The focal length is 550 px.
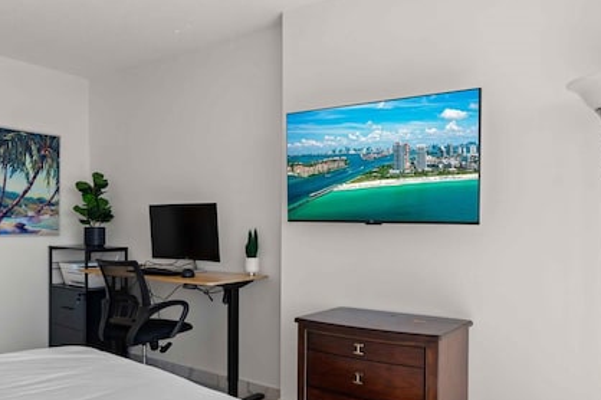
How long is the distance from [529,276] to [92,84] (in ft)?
13.6

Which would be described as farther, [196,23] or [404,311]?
[196,23]

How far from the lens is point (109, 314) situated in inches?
140

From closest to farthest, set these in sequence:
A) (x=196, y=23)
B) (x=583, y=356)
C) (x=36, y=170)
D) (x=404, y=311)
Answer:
(x=583, y=356) → (x=404, y=311) → (x=196, y=23) → (x=36, y=170)

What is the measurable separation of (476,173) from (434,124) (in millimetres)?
329

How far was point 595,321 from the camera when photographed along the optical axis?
248cm

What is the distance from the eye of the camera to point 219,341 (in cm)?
403

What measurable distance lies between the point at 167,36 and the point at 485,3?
2220mm

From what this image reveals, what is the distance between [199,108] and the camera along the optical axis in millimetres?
4261

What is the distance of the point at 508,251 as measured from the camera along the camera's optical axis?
2722 mm

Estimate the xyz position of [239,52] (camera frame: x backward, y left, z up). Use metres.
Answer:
(-4.03, 0.45, 1.07)

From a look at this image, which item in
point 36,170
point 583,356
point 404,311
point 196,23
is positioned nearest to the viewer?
point 583,356

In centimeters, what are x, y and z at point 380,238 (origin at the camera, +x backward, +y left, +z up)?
(-312, -45, -22)

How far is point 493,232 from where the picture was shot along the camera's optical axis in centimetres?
277

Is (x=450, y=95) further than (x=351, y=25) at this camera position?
No

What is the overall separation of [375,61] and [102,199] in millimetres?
2764

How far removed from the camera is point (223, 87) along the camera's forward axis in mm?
4114

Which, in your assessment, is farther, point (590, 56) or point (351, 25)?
point (351, 25)

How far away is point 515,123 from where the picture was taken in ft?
8.97

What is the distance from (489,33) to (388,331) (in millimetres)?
1567

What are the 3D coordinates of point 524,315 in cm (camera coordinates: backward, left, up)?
(-266, -108, -56)

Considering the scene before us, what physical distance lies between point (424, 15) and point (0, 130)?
3.44 m

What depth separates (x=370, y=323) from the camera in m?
2.70
